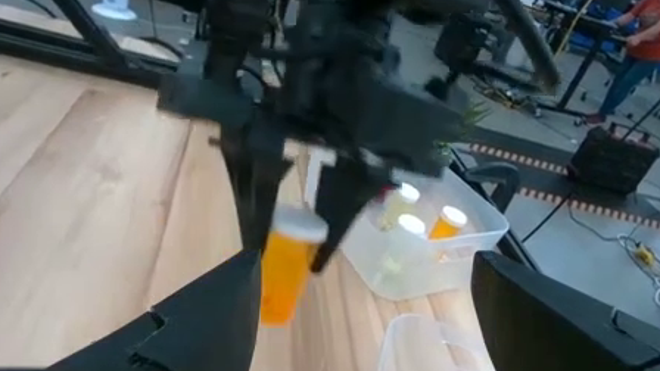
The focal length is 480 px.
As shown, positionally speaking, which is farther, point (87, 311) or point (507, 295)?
point (87, 311)

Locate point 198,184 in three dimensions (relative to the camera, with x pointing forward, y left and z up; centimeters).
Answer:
(50.2, 13.9, 0.1)

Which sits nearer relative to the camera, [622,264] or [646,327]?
[646,327]

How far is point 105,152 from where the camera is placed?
0.500 metres

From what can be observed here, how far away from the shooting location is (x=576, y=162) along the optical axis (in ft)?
11.267

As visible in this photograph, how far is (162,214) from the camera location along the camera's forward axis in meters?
0.446

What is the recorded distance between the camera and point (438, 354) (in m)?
0.405

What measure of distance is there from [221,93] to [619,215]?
371.6 cm

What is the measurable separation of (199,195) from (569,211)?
3154 millimetres

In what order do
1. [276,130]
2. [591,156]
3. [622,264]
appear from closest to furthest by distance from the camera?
[276,130] → [622,264] → [591,156]

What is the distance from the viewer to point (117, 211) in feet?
1.410

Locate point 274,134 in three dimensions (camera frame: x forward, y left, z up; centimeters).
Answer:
(25.0, 2.9, 2.7)

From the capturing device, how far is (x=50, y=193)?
0.421m

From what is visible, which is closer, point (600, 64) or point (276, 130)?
point (276, 130)

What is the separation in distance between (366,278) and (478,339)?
11.6 cm

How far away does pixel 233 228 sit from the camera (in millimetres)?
460

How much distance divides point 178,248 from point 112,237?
0.055m

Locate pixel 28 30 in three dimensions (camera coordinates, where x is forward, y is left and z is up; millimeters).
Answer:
(640, 409, 211)

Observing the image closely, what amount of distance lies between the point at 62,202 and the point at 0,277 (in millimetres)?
97

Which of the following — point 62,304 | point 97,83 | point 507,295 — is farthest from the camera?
point 97,83

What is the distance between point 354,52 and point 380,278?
0.833 ft

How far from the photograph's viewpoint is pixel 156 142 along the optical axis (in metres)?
0.548

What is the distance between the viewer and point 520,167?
3.471m
